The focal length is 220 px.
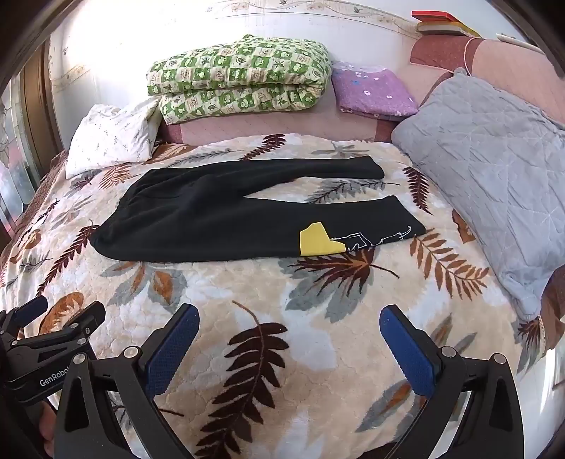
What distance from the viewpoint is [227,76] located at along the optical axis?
39.8 cm

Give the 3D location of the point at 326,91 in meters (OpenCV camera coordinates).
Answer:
(0.118, -0.462, 0.538)

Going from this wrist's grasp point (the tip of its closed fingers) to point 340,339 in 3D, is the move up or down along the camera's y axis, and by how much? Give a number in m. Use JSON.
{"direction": "down", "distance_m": 0.057}

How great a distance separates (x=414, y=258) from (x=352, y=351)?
0.167 meters

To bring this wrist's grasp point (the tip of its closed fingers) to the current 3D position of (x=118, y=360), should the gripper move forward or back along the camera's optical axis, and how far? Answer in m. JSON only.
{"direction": "back", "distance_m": 0.078}

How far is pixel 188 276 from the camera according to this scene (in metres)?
0.247

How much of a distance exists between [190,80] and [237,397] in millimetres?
619

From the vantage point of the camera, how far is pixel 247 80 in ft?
1.346

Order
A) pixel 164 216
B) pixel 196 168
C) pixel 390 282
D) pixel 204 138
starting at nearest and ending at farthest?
pixel 390 282 → pixel 164 216 → pixel 196 168 → pixel 204 138

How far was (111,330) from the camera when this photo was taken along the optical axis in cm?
17.6

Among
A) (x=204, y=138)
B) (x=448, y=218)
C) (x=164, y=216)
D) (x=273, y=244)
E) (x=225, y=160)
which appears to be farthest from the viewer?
(x=204, y=138)

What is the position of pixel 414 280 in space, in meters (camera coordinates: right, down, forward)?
(0.159, 0.048, 0.239)

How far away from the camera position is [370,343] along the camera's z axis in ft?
0.612

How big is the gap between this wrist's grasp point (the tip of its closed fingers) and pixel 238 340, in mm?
98

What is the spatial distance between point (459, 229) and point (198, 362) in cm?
46.0

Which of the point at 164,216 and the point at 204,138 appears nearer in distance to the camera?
the point at 164,216

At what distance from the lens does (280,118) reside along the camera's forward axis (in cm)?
56.3

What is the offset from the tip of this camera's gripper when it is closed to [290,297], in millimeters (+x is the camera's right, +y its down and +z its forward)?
(1, 23, 102)

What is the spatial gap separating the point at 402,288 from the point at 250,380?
196 mm

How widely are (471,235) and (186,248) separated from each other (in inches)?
19.49

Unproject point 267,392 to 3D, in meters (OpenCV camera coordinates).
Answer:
(-0.018, 0.131, 0.157)

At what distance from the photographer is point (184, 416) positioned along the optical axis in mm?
133

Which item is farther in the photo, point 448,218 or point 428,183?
point 428,183

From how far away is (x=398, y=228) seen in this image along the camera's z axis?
0.304 meters

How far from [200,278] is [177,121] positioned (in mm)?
537

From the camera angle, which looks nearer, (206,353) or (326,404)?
(326,404)

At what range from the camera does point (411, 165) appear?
497 mm
